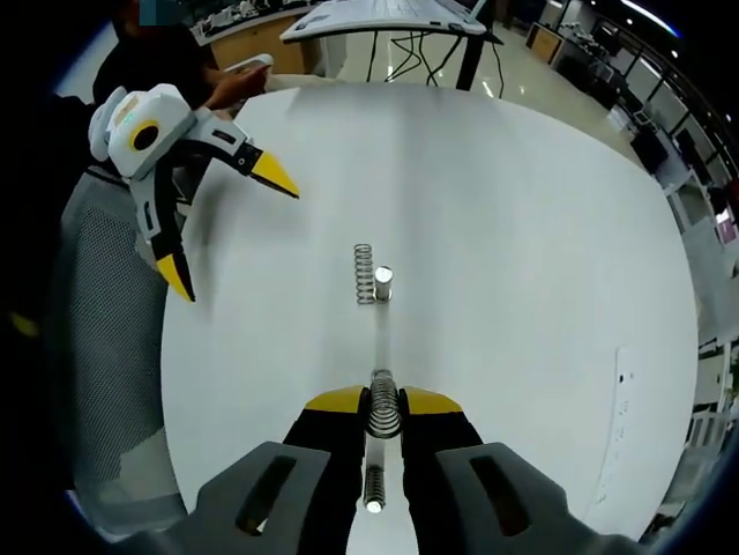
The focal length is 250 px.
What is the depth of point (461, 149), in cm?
26.8
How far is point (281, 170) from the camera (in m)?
0.17
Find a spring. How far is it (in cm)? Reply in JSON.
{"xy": [363, 251], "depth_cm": 22.4}
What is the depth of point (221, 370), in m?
0.19
